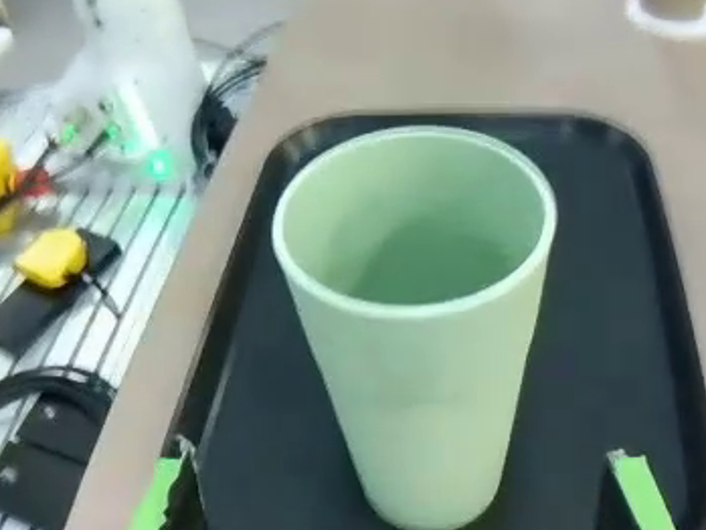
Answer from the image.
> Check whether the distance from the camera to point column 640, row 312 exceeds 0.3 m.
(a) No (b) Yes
(b) Yes
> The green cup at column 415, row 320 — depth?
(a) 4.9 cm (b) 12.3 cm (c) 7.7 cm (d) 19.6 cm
(d) 19.6 cm
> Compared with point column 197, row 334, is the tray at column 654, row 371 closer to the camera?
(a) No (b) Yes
(b) Yes
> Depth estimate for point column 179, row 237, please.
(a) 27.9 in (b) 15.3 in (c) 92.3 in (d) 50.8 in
(a) 27.9 in
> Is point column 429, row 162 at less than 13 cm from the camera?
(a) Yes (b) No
(b) No
